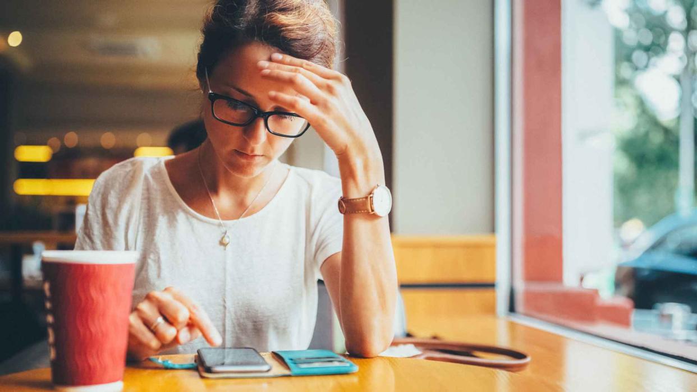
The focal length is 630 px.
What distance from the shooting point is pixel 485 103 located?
124 inches

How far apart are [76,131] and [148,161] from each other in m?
9.56

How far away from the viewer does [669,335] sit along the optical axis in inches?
88.0

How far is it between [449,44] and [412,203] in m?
0.82

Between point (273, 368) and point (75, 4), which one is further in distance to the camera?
point (75, 4)

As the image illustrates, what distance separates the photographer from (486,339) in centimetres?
217

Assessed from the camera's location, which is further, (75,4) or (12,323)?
(75,4)

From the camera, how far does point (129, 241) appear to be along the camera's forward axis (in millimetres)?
1225

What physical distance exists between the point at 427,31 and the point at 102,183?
87.3 inches

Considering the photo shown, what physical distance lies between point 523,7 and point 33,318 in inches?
124

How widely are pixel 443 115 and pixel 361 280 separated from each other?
2197mm

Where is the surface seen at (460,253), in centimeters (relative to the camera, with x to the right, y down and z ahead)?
(53, 27, 299)

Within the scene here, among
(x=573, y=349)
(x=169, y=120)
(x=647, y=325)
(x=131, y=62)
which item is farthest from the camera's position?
(x=169, y=120)

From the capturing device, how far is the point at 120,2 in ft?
20.8

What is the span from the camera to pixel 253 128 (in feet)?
3.52

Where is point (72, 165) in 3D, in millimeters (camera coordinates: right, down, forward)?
(-4474, -491, 10172)

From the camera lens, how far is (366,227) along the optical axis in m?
1.02

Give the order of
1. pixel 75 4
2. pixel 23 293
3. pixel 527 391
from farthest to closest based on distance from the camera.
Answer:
pixel 75 4
pixel 23 293
pixel 527 391

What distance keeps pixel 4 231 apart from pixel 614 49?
5.04m

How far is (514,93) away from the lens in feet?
10.5

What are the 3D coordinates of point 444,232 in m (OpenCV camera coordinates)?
(0.48, 0.18, 3.16)

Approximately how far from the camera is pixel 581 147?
330 cm
